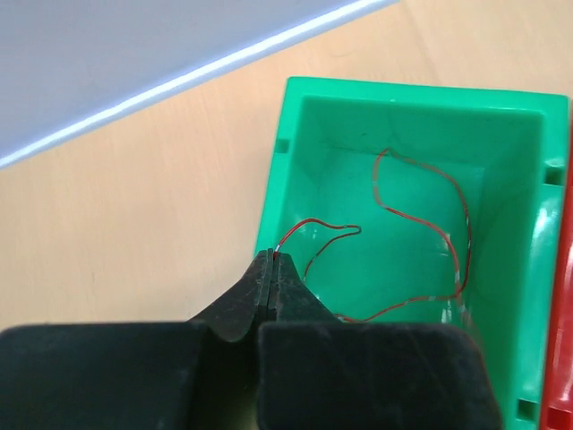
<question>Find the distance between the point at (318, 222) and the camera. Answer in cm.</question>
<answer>22.1</answer>
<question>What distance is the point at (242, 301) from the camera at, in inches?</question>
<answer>3.6</answer>
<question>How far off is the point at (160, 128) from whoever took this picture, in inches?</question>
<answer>10.6</answer>
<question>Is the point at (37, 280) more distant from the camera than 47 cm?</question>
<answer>no</answer>
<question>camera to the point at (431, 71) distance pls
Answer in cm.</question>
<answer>22.7</answer>
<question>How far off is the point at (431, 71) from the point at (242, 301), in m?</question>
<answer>0.209</answer>
